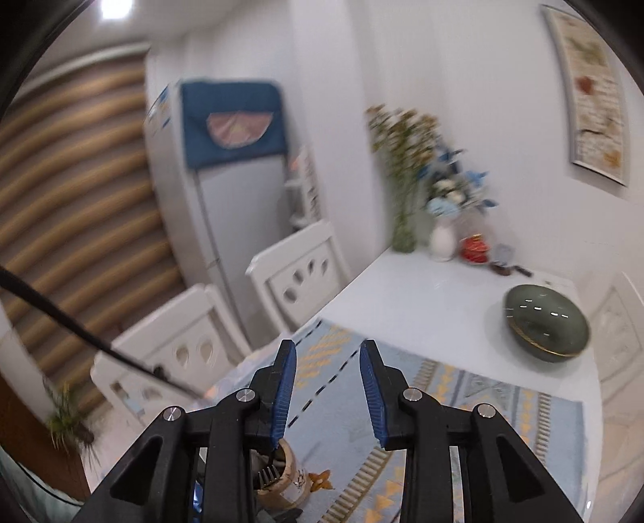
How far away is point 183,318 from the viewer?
1.539 feet

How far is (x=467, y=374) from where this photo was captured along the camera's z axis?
407 millimetres

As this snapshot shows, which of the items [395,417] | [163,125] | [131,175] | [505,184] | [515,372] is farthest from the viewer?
[131,175]

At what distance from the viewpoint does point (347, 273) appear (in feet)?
2.877

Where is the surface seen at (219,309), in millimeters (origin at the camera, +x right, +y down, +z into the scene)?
(-242, 58, 539)

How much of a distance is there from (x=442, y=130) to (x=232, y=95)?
837 mm

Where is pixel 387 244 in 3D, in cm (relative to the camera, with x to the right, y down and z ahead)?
(24.6, -15.7, 92.0)

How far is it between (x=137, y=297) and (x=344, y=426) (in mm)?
1445

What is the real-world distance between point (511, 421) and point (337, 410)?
32.5cm

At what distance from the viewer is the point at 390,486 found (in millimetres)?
254

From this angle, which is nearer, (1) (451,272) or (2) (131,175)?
(1) (451,272)

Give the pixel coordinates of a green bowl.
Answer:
(548, 328)

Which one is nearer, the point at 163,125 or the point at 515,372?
the point at 515,372

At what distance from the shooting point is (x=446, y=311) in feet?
1.917

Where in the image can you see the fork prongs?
(269, 475)

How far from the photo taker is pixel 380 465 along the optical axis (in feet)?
0.941

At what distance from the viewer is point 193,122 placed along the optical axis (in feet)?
2.241

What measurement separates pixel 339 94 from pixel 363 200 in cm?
38.9

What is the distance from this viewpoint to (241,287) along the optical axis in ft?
3.646
